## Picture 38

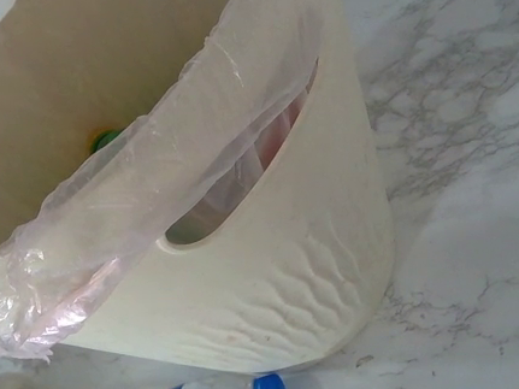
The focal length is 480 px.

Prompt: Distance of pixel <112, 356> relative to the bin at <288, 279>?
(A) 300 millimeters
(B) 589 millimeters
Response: (A)

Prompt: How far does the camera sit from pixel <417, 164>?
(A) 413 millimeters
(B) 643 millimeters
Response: (A)

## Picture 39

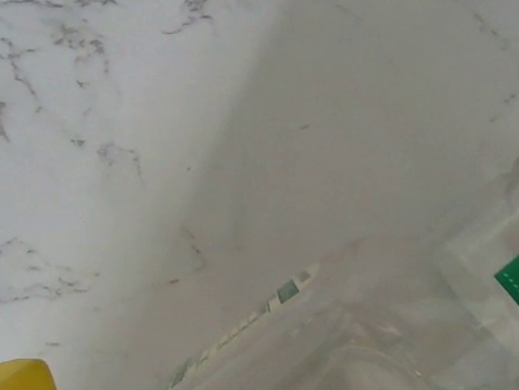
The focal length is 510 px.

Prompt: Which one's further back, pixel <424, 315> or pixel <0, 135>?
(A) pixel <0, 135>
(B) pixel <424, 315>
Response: (A)

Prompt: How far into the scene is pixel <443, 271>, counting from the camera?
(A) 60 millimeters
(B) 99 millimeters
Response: (B)

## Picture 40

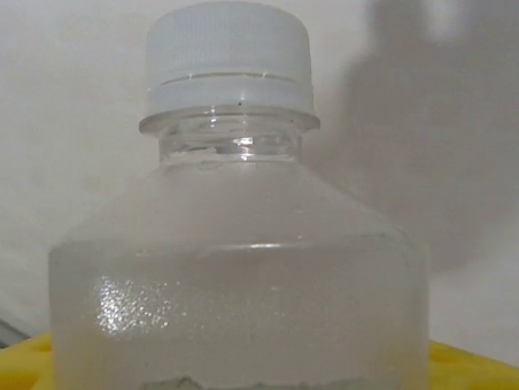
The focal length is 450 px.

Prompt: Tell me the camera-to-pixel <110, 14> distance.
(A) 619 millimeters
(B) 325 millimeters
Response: (B)

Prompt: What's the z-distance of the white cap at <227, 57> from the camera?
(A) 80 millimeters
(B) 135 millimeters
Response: (A)

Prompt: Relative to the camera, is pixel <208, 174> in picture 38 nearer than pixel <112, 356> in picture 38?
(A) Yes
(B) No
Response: (A)

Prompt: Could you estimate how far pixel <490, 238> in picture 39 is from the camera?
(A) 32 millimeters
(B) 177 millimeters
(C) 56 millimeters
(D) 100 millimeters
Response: (D)

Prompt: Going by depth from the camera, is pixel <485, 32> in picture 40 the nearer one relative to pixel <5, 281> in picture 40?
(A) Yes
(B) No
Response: (A)

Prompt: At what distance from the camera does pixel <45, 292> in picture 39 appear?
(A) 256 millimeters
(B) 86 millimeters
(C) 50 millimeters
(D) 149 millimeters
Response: (D)

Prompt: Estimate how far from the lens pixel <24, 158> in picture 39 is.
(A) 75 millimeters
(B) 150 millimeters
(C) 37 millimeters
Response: (B)

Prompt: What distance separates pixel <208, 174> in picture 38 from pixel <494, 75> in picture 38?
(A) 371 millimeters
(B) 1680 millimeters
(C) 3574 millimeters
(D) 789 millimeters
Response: (A)

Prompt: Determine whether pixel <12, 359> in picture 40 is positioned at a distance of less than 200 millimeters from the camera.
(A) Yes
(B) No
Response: (A)

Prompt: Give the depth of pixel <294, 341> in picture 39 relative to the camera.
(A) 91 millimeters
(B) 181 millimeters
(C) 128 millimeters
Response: (A)

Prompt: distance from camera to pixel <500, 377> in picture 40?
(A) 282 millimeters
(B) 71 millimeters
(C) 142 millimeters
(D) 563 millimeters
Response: (B)

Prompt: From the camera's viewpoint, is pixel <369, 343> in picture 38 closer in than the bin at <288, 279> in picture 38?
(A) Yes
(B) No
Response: (B)

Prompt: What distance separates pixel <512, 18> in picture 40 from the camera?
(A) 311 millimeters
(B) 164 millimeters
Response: (A)

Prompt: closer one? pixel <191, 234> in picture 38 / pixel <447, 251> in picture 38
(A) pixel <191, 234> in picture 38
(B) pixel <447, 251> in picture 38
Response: (A)

